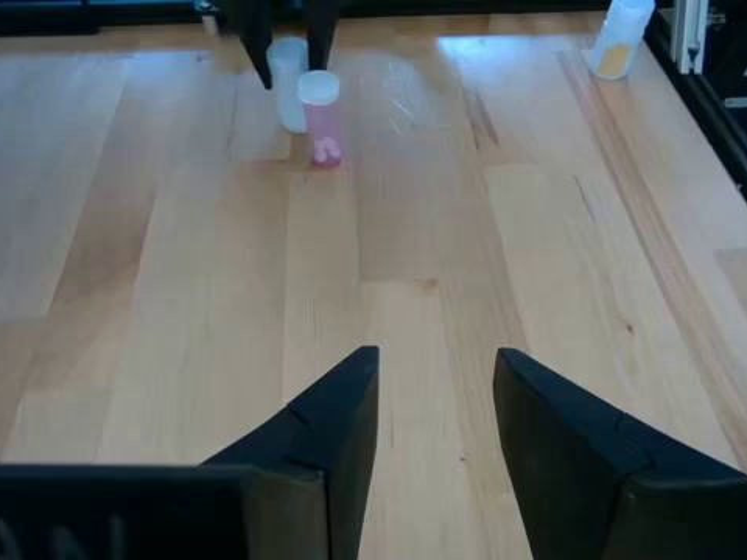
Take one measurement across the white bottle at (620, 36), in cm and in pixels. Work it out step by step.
Real size ≈ 3.2 cm
Opposite edges: (603, 29), (639, 44)
Size in pixels = sqrt((639 - 603)^2 + (44 - 29)^2) = 39 px
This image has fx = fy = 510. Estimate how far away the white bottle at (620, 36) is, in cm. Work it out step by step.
Depth = focal length * real size / size in pixels = 510 * 3.2 / 39 = 41.8 cm
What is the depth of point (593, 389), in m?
0.279
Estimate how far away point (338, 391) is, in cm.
8.1
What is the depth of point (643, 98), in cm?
42.0
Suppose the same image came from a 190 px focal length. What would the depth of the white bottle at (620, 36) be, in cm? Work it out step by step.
Depth = focal length * real size / size in pixels = 190 * 3.2 / 39 = 15.6 cm
